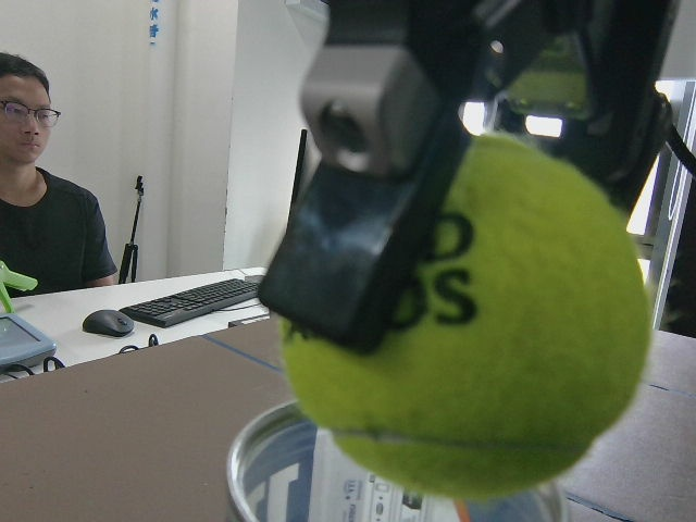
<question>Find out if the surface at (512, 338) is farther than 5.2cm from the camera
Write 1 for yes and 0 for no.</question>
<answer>1</answer>
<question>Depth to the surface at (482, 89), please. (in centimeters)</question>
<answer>9.1cm</answer>
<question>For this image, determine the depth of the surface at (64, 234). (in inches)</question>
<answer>53.5in</answer>
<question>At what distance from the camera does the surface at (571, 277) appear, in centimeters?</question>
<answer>8.7cm</answer>
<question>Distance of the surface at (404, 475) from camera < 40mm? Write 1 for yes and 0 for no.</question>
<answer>0</answer>
